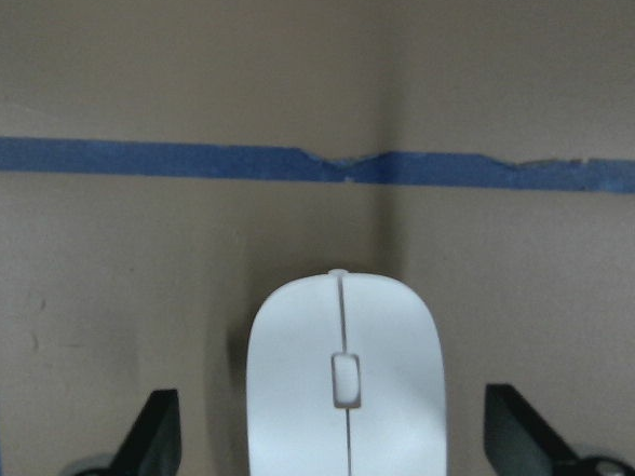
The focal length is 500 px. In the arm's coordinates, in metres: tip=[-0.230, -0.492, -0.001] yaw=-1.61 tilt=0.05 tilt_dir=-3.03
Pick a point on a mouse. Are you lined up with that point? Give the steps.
Mouse: at (346, 384)
Spot straight below the gripper: (328, 397)
Gap right in the picture ≈ 0.004 m
Gap up in the picture ≈ 0.013 m
Picture right, in the arm's axes = (cos(yaw), sin(yaw)) = (cos(-1.61), sin(-1.61)) = (-0.039, -0.999)
Picture up, in the arm's axes = (-sin(yaw), cos(yaw)) = (0.999, -0.039)
Move = gap right × picture right + gap up × picture up = 0.004 × (-0.039, -0.999) + 0.013 × (0.999, -0.039) = (0.013, -0.005) m
New position = tip + move = (-0.230, -0.492) + (0.013, -0.005) = (-0.217, -0.497) m
Length of the move = √(0.013² + (-0.005)²) = 0.014 m
Lined up (within 0.02 m)? 0.014 < 0.02, so yes
